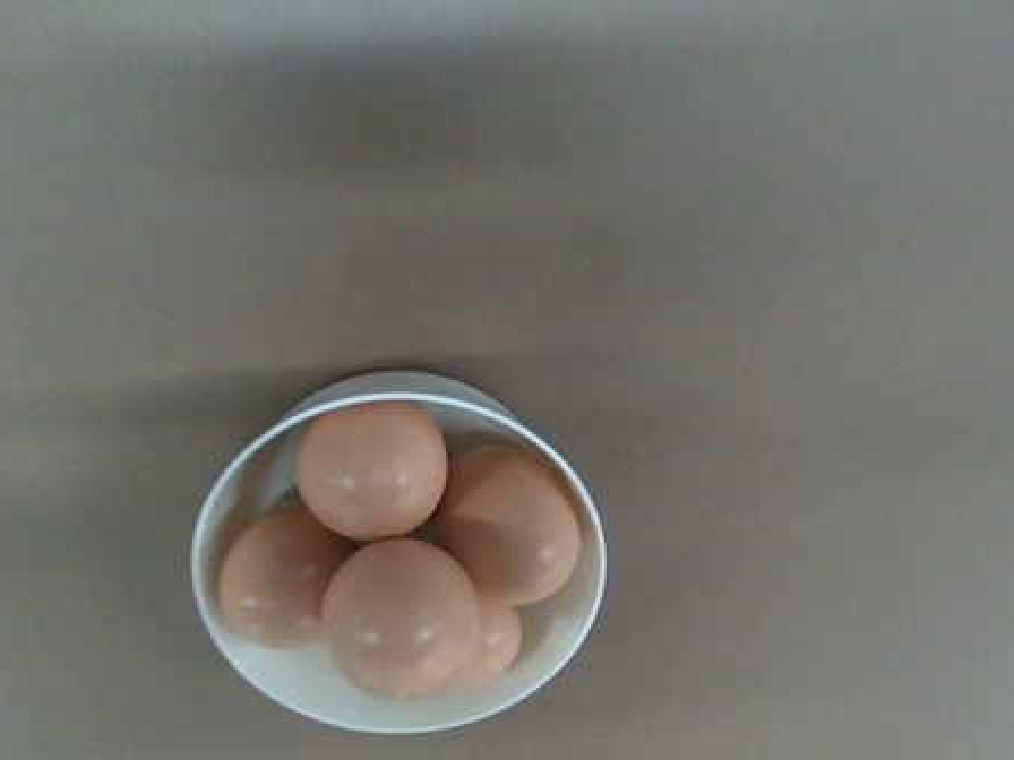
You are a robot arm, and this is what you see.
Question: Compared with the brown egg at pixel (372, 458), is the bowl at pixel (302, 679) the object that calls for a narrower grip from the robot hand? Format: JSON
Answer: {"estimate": "no"}

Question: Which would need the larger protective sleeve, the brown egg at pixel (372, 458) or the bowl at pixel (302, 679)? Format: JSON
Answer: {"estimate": "the bowl"}

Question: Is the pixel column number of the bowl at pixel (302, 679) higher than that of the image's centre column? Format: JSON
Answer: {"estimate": "no"}

